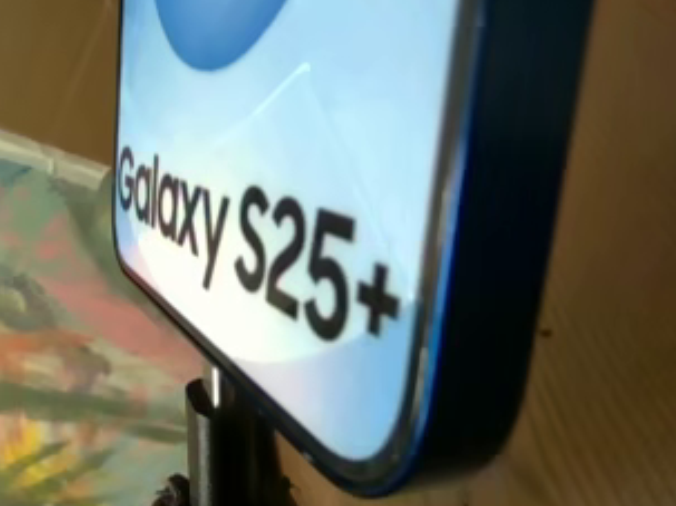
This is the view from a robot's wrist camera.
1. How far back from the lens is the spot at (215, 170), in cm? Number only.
6.8
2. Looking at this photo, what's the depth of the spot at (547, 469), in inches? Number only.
14.0
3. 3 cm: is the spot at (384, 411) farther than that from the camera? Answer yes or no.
yes
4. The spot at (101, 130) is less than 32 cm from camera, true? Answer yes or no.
no
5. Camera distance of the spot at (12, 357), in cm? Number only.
99.0
